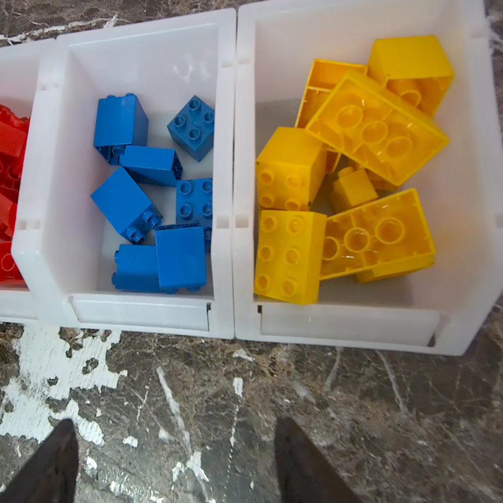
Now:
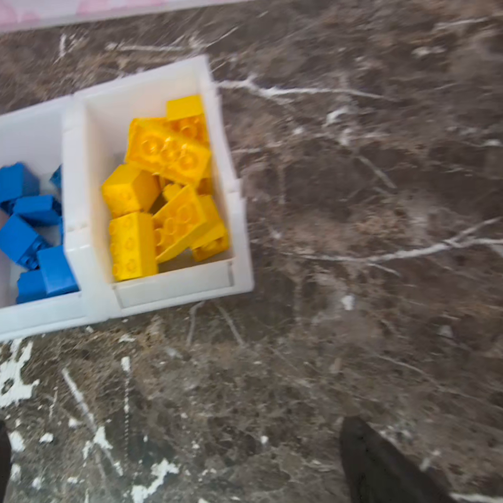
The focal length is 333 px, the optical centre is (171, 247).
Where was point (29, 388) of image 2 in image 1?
[115, 376]
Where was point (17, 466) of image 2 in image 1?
[93, 461]
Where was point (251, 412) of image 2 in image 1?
[401, 502]
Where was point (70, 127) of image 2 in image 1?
[232, 62]
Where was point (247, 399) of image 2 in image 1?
[398, 485]
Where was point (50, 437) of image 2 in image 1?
[134, 441]
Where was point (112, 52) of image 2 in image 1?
out of view
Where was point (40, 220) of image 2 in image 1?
[149, 177]
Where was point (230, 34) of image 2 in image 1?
out of view
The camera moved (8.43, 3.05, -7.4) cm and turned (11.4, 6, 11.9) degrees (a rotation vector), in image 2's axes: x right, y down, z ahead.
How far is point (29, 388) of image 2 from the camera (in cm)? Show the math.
Same point in image 1: (115, 376)
Lens distortion: small, but non-square pixels can throw off triangulation
Estimated depth ≈ 29.4 cm
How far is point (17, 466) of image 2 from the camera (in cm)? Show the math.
Same point in image 1: (93, 461)
Lens distortion: small, but non-square pixels can throw off triangulation
Estimated depth ≈ 27.4 cm
